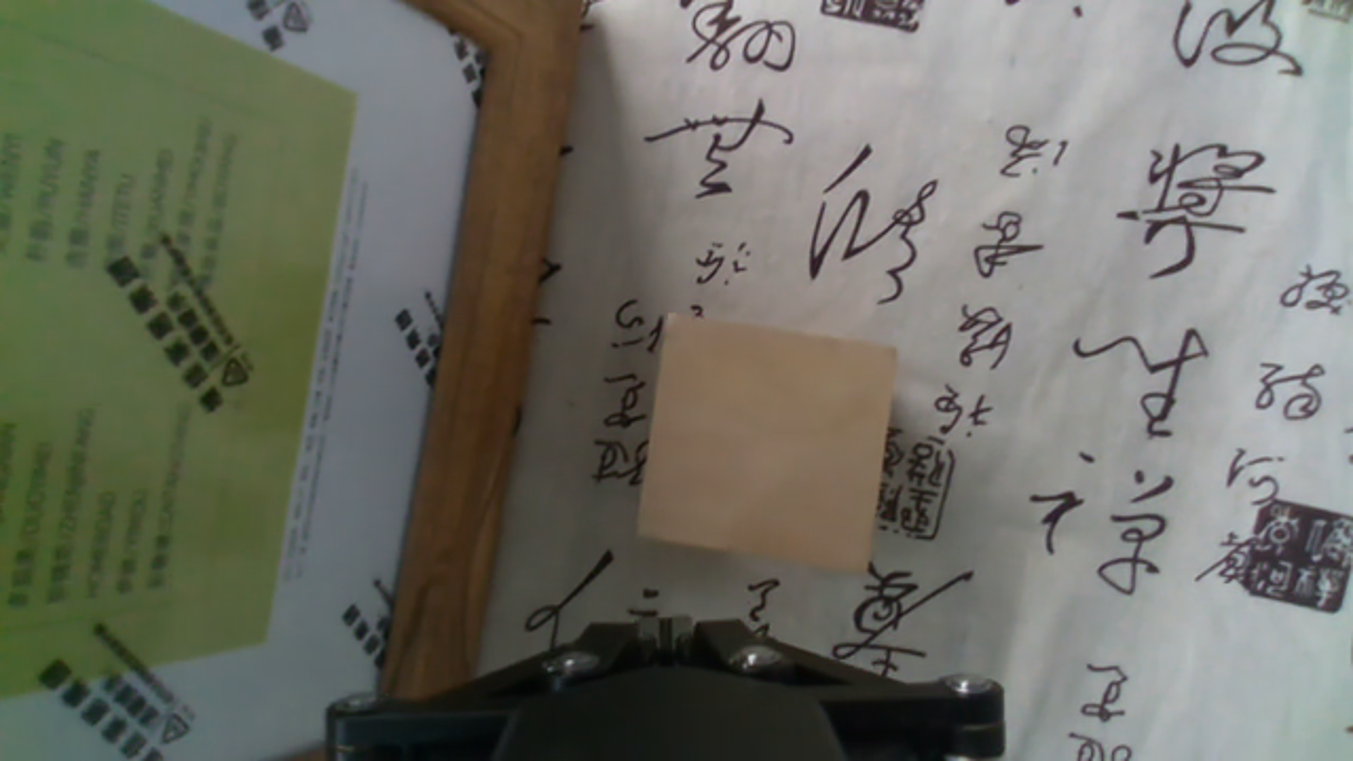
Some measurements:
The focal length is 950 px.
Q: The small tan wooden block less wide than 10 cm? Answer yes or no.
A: yes
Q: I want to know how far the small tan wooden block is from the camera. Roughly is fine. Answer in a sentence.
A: The distance between the camera and the small tan wooden block comes out to 26 cm.
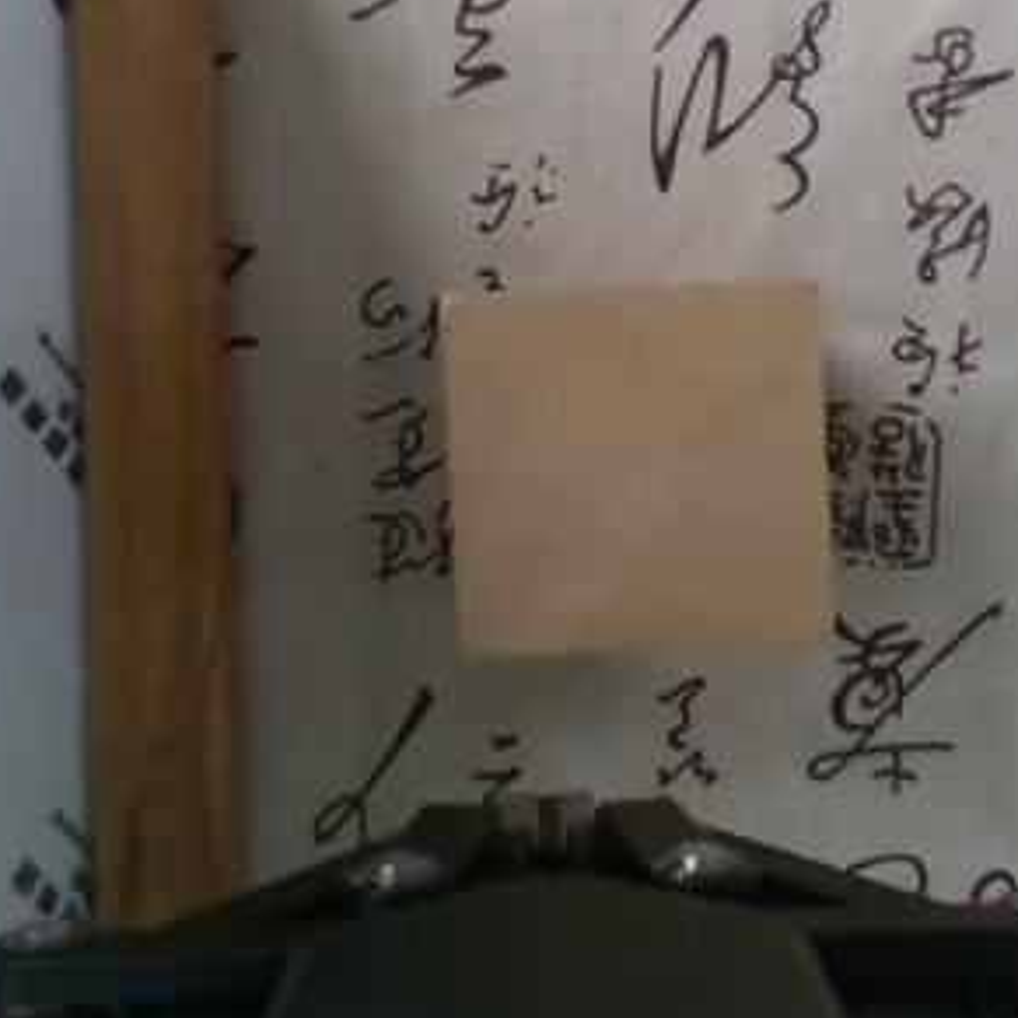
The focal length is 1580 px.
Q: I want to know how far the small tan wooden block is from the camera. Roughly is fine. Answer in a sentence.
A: The distance between the camera and the small tan wooden block comes out to 26 cm.
